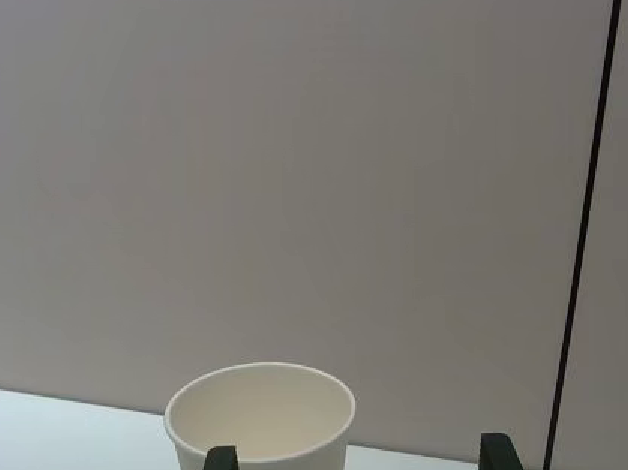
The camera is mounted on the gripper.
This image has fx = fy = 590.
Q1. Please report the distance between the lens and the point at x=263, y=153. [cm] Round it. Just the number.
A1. 39

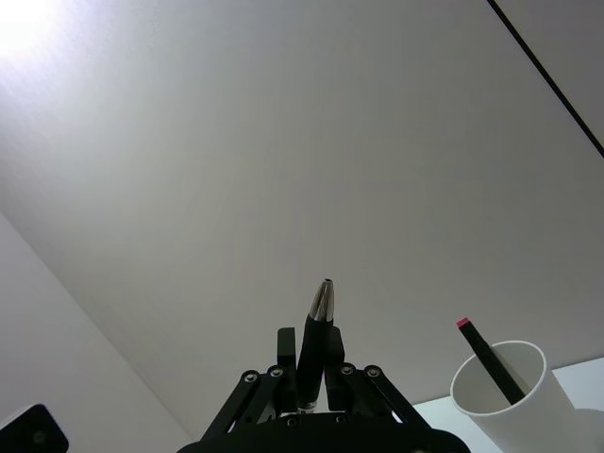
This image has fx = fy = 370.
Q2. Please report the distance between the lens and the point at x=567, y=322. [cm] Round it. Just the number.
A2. 41

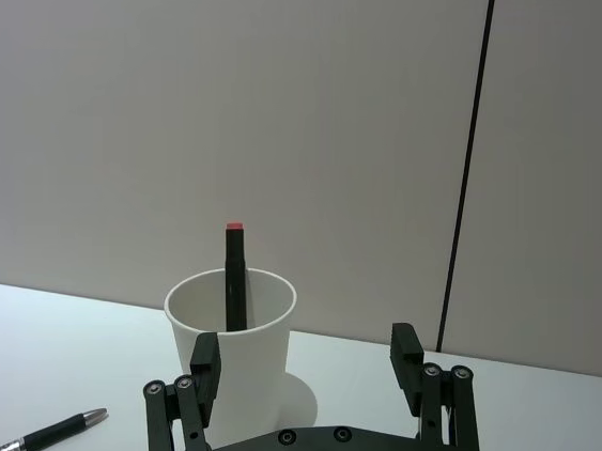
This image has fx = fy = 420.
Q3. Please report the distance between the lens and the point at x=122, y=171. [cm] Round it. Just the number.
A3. 43

